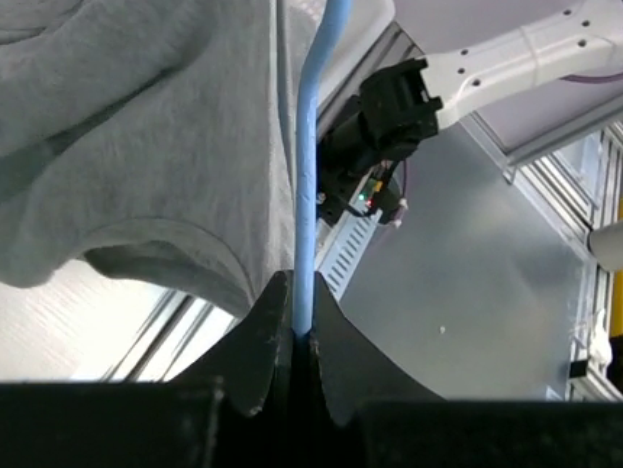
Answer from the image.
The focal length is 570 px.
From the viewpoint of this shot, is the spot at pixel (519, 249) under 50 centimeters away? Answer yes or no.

No

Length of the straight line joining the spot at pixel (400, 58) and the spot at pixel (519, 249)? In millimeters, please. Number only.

339

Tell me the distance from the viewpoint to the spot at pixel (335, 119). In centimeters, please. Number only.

69.2

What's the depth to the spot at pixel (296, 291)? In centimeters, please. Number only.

12.5

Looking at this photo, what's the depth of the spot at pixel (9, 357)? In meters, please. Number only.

0.399

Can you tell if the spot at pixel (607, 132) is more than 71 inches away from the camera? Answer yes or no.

No

